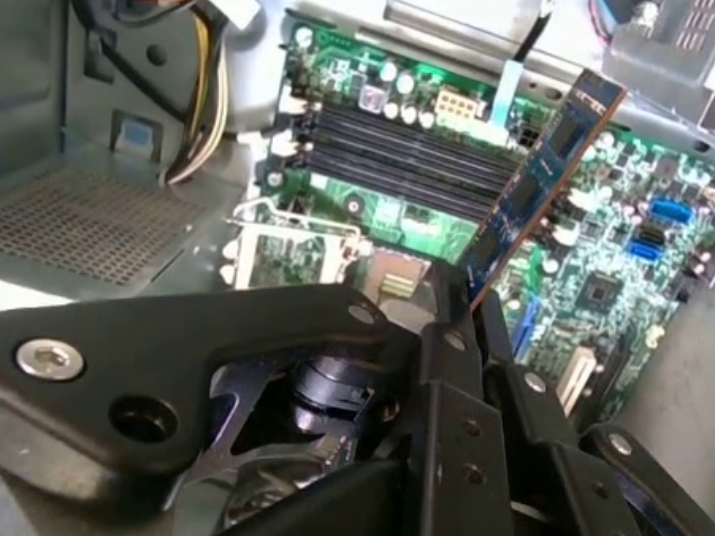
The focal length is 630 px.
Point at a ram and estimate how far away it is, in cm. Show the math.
Location: (541, 181)
Opposite edges: (469, 280), (606, 79)
Size in pixels = sqrt((606 - 469)**2 + (280 - 79)**2) = 243 px
Actual size ~ 5.6 cm
Depth = focal length * actual size / size in pixels = 630 * 5.6 / 243 = 14.5 cm
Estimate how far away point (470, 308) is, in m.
0.150
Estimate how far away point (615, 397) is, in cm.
39.2
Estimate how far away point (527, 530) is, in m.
0.089
